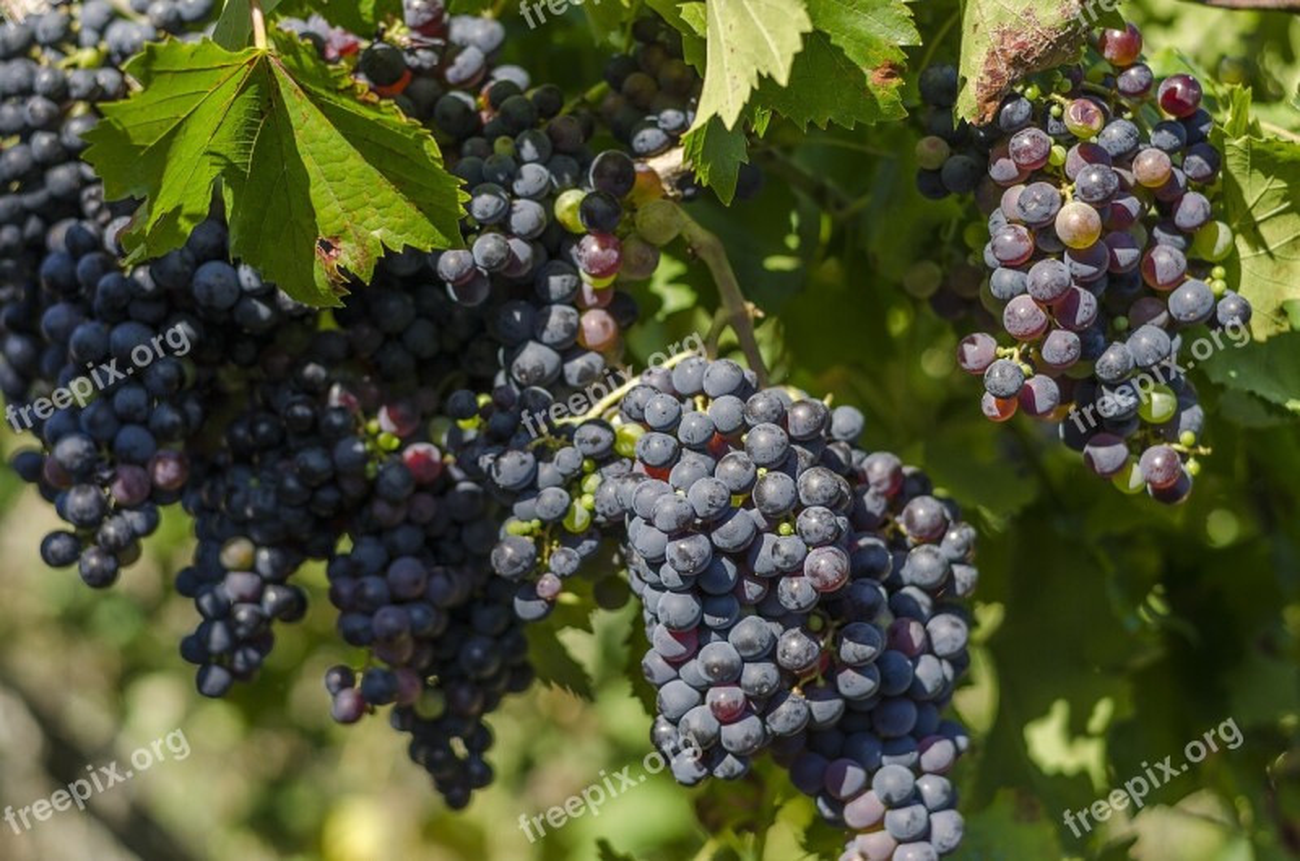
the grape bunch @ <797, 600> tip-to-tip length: 168 mm
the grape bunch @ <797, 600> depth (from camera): 611 mm
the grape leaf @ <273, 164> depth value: 648 mm
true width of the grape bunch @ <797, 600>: 109 mm
